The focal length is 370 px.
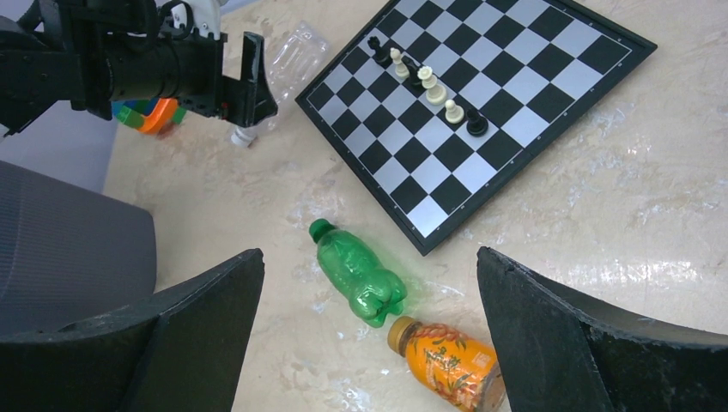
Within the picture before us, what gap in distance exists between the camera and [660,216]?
0.344 m

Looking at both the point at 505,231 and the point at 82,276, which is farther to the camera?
the point at 82,276

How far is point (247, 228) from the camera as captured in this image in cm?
56.4

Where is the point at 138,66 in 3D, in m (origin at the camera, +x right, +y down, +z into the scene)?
(-0.205, -0.128, 0.325)

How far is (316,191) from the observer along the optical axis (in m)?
0.524

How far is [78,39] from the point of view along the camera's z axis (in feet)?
0.947

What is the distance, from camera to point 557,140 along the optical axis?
401 mm

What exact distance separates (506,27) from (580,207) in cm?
23.0

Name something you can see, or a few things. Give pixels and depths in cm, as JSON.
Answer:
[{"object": "green bottle", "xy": [357, 275], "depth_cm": 40.1}]

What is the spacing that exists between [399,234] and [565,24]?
0.988 feet

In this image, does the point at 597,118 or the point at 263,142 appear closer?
the point at 597,118

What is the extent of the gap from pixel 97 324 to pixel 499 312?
10.8cm

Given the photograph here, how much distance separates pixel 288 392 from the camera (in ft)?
1.531

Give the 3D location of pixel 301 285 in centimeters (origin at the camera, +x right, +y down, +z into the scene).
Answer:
(-9.2, 9.9, 49.7)

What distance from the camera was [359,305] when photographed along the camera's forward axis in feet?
1.249

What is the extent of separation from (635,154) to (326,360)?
1.335ft

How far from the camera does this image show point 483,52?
444mm

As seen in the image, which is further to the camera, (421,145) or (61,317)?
(61,317)
